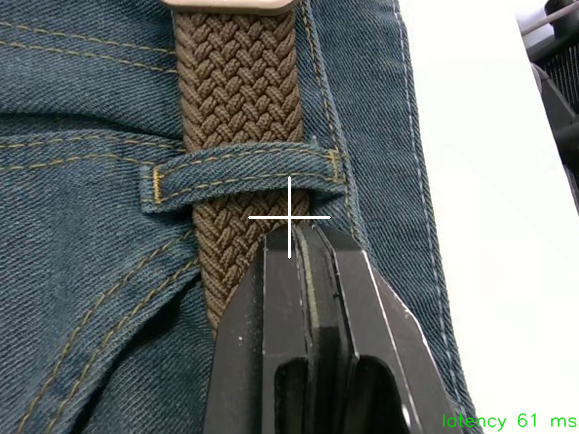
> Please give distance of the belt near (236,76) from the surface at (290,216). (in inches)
1.4
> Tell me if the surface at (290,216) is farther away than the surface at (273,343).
Yes
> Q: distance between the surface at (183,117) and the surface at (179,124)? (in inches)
0.3
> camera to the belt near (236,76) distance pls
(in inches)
3.7
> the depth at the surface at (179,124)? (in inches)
4.0
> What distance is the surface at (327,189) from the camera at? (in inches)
3.8
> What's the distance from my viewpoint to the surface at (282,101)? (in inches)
3.8
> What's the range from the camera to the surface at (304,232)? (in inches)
3.4
